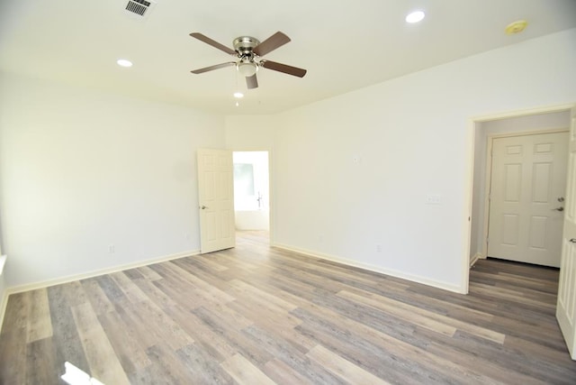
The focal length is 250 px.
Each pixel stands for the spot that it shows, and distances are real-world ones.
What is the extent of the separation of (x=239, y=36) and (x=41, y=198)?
348 cm

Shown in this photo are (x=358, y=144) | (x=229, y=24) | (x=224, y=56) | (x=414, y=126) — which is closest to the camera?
(x=229, y=24)

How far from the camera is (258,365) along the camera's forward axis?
201cm

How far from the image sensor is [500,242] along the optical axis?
4.45m

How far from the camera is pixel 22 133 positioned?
10.9ft

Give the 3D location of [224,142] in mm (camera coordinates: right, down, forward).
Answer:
(-1372, -1090, 5453)

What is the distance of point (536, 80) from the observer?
261 centimetres

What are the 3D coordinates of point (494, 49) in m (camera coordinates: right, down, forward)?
(2.28, -1.58, 2.79)

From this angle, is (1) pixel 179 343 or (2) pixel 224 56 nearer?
(1) pixel 179 343

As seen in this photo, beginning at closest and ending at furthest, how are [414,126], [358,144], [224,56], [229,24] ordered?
[229,24]
[224,56]
[414,126]
[358,144]

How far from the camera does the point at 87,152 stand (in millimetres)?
3807

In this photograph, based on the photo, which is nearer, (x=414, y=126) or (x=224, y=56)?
(x=224, y=56)

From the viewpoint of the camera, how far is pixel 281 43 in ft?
6.59

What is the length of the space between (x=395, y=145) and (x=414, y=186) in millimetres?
643

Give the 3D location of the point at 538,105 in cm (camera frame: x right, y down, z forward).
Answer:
(260, -90, 261)

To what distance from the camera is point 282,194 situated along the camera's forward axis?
538 centimetres

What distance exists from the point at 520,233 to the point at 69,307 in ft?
21.7

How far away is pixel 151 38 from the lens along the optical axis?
2.45m

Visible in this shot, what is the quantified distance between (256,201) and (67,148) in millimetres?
5541

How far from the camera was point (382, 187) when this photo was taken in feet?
12.6

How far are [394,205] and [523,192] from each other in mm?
2400

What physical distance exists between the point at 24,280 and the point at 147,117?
2874mm

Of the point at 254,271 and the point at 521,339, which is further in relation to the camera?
the point at 254,271
